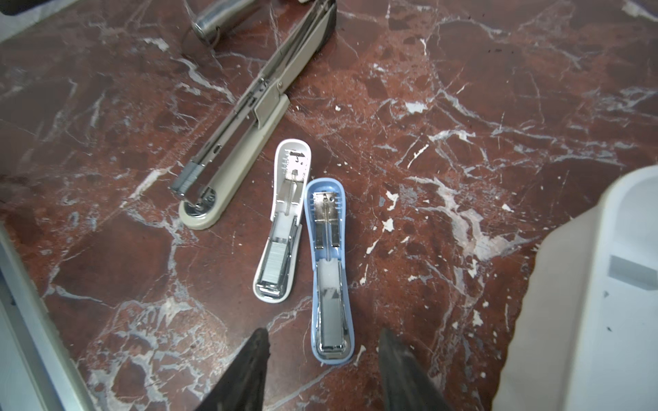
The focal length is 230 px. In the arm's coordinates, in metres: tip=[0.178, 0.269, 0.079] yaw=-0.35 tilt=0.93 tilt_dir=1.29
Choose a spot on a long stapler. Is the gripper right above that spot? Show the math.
Long stapler: pixel (332, 328)
Where the gripper would land: (327, 336)
Error right in the image ≈ 0.004 m
Error up in the image ≈ 0.004 m
Image right, in the arm's axes = (cos(yaw), sin(yaw)) = (cos(-0.35), sin(-0.35)) = (0.939, -0.343)
Image up, in the arm's axes = (-sin(yaw), cos(yaw)) = (0.343, 0.939)
Move = error right × image right + error up × image up = 0.004 × (0.939, -0.343) + 0.004 × (0.343, 0.939) = (0.005, 0.002) m
Goal = tip + move = (0.178, 0.269) + (0.005, 0.002) = (0.183, 0.271) m
Length of the move = √(0.005² + 0.002²) = 0.005 m
Lined up (within 0.02 m)? 0.005 < 0.02, so yes
